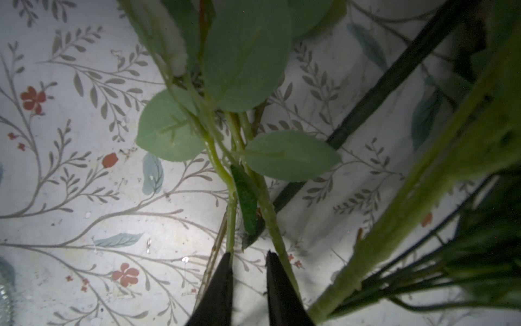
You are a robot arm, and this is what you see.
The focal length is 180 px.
Input: Work out how far left or right the yellow-green flower stem located at (x=393, y=226) is from the claw. Use a full sentence.
Output: I need to move sideways to line up with the yellow-green flower stem located at (x=393, y=226), and the move is 2.2 inches right.
Input: In this wrist-cam shot, should you move up or down to point straight at the yellow-green flower stem located at (x=393, y=226)? Use a full sentence.
Output: Going by the hand-eye camera, the hand must shift toward the yellow-green flower stem located at (x=393, y=226) up.
Input: Which way and how far, horizontally and vertically, to line the fingers up with the big green leaf located at (x=288, y=155)? Use a full sentence.
Output: To line the gripper up with the big green leaf located at (x=288, y=155), it should move 0.6 inches right and 2.3 inches up.
